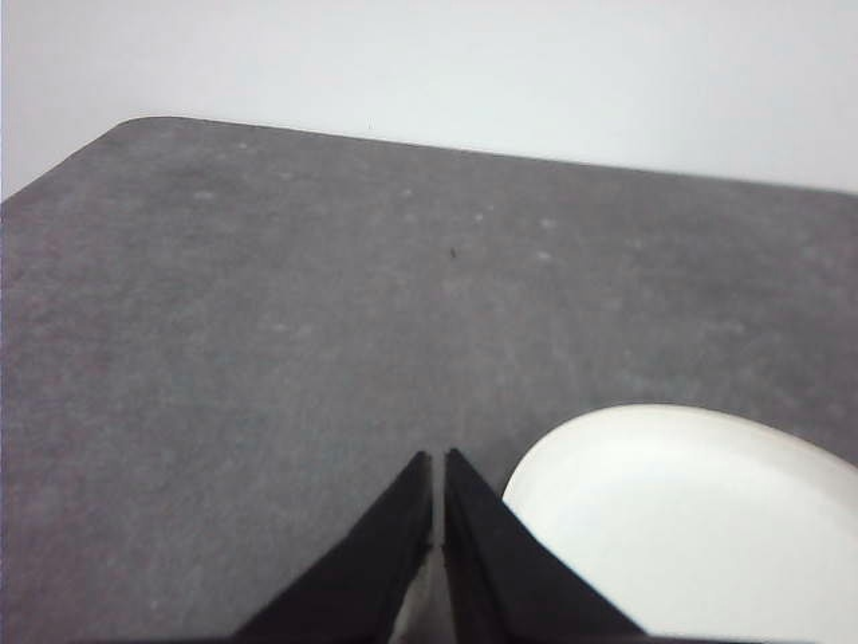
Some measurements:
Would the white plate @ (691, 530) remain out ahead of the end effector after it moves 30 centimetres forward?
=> no
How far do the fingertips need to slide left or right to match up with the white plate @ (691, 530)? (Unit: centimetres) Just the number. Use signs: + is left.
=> -11.2
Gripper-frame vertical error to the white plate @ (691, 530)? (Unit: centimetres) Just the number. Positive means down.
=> +11.2
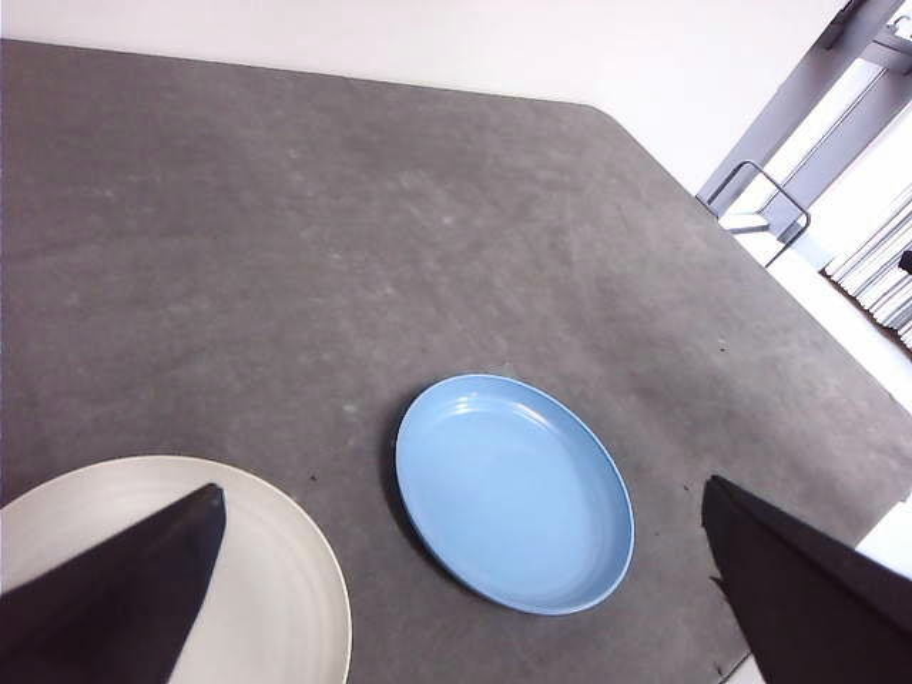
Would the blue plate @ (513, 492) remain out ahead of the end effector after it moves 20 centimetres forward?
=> yes
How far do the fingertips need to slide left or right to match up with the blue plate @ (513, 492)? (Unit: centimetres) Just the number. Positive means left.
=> -3.5
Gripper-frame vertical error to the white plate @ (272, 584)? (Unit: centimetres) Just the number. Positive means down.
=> +19.8
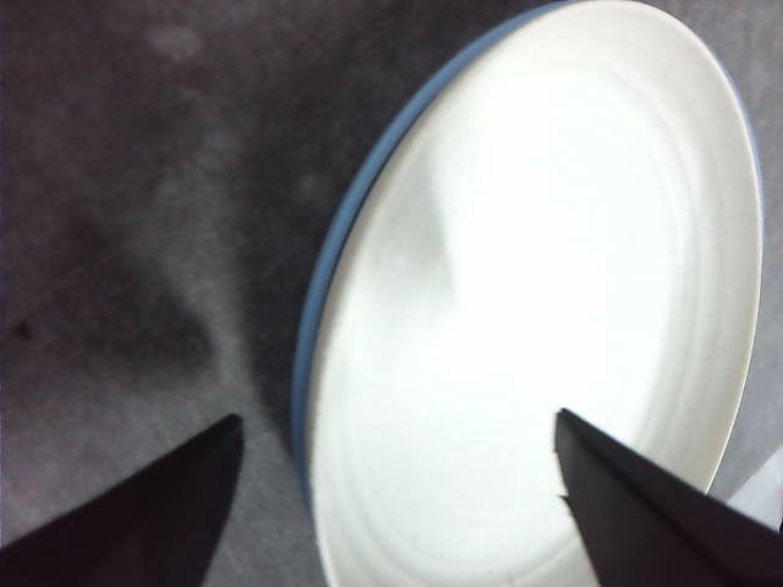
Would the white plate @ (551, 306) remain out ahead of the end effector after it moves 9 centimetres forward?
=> no
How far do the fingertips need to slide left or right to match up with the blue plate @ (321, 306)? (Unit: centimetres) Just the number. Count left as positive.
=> +2.0
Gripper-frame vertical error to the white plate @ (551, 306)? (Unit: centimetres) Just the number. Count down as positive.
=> -0.2
